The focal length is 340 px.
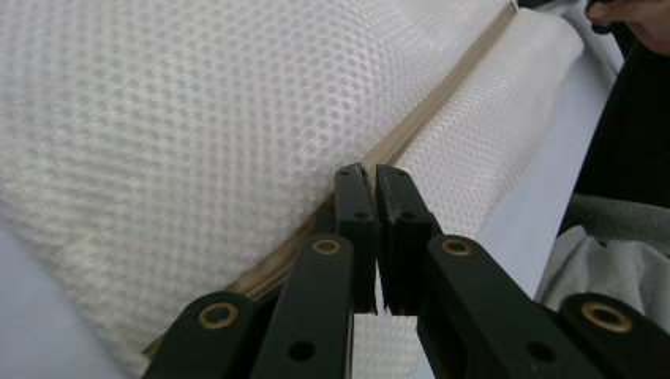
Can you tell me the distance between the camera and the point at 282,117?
125 mm

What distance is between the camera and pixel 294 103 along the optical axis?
130 millimetres

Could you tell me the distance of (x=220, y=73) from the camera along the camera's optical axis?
0.389ft

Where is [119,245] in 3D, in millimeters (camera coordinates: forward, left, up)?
(92, 58, -15)

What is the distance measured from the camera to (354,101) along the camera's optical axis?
147 mm

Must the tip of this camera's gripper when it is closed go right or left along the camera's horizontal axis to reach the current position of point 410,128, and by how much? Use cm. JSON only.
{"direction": "right", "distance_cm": 2.9}

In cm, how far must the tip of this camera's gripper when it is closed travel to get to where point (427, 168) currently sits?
6.9

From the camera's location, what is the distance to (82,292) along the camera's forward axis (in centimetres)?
8.7

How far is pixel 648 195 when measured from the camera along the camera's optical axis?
41.8cm

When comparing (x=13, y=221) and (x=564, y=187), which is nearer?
(x=13, y=221)

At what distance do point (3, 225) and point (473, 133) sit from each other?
200mm

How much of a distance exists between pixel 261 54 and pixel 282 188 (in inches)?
2.10

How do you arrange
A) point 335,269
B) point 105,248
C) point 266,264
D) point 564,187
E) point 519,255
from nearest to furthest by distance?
point 335,269 → point 105,248 → point 266,264 → point 519,255 → point 564,187

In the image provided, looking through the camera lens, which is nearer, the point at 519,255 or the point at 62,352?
the point at 62,352

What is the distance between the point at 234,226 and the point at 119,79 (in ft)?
0.177

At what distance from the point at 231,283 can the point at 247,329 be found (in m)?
0.050

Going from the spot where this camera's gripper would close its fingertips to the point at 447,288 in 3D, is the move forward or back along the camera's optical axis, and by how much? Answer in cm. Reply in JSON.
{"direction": "back", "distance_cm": 4.9}

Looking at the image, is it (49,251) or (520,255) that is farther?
(520,255)

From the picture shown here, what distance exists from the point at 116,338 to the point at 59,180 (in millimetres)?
43

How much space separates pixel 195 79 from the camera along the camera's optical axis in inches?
4.43

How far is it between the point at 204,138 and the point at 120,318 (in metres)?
0.056

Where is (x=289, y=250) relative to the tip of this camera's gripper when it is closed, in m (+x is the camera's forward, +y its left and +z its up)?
(0.006, 0.025, -0.019)

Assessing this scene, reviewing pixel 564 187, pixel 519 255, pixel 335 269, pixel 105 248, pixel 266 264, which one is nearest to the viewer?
pixel 335 269

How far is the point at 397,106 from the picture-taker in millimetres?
171

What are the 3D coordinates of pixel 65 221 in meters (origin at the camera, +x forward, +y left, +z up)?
(0.087, 0.069, -0.008)

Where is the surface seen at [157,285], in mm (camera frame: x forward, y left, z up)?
(94, 49, -26)

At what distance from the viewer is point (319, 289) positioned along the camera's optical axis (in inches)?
2.43
